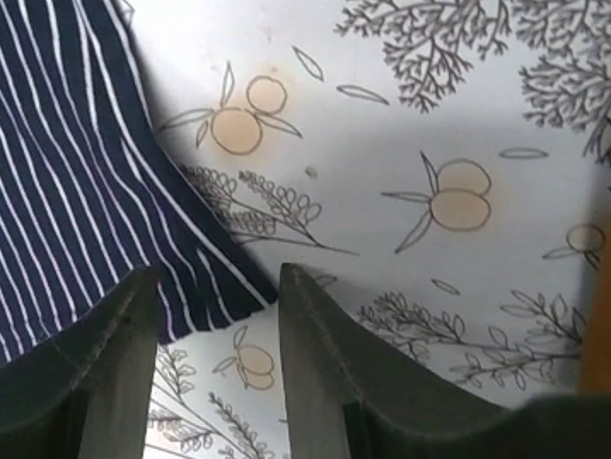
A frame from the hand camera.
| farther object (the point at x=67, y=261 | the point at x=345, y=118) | the point at x=67, y=261 |
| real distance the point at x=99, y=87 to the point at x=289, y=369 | 7.2 cm |
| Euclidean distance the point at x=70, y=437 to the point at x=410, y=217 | 8.7 cm |
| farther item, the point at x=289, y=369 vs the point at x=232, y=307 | the point at x=232, y=307 |
